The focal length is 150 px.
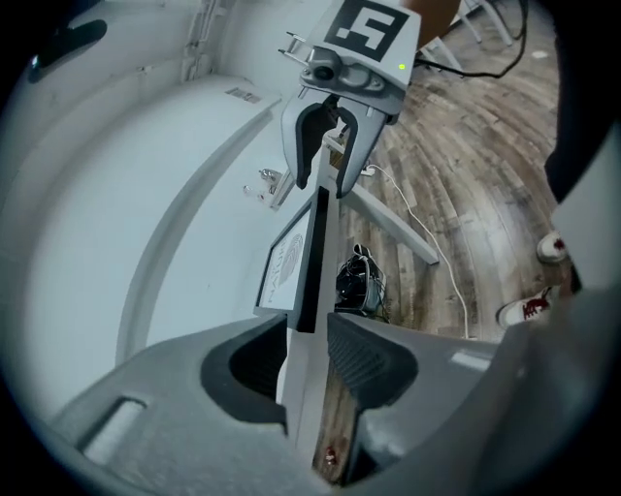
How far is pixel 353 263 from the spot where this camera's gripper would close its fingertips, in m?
1.171

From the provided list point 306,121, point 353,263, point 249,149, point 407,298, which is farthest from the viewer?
point 249,149

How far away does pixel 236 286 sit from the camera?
101.8 centimetres

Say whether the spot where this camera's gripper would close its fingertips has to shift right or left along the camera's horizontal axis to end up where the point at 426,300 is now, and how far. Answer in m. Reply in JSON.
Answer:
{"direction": "right", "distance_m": 0.572}

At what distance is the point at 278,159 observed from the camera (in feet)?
5.632

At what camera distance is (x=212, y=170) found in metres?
1.214

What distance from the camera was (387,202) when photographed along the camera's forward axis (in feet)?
3.406

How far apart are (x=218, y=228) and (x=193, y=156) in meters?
0.743

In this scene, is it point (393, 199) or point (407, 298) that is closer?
point (407, 298)

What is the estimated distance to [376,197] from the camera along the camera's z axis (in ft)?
3.867

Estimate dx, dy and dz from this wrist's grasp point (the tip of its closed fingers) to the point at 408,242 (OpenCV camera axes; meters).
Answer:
(0.369, -0.059, 0.390)

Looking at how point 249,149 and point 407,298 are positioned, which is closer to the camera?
point 407,298

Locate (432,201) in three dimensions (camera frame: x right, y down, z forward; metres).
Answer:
(0.724, -0.253, 0.705)

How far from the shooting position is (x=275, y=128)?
6.346 ft

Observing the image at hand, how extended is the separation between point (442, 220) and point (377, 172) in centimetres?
86.3

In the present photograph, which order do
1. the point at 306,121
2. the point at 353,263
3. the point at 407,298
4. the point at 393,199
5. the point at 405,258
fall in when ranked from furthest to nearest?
the point at 353,263, the point at 393,199, the point at 405,258, the point at 407,298, the point at 306,121

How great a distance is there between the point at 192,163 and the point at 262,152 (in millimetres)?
893

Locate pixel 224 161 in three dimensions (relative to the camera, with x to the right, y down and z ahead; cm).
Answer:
(-92.8, -89.7, 131.5)

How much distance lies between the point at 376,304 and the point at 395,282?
182 millimetres

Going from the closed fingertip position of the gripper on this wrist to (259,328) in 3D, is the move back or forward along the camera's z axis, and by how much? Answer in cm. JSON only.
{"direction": "back", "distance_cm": 3.3}

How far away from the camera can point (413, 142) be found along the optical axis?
3.083ft

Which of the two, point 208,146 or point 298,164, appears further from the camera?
point 208,146

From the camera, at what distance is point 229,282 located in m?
1.004

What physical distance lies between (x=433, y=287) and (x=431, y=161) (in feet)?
2.770

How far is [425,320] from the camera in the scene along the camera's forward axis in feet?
1.831

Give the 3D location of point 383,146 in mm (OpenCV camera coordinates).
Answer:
(789, -1060, 1313)

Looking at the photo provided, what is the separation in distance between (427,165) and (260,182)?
1514mm
